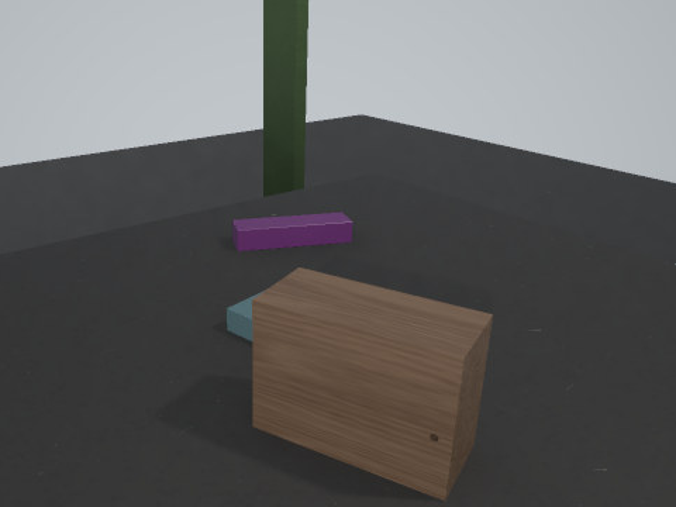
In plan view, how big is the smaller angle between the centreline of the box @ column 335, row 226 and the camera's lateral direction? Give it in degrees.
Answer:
18
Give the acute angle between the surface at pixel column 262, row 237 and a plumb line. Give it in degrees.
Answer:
0
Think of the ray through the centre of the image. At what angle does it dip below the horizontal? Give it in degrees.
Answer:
22
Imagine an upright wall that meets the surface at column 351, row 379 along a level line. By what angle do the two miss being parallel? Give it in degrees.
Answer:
0
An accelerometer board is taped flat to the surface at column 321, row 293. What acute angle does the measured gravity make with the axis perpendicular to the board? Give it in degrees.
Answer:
0
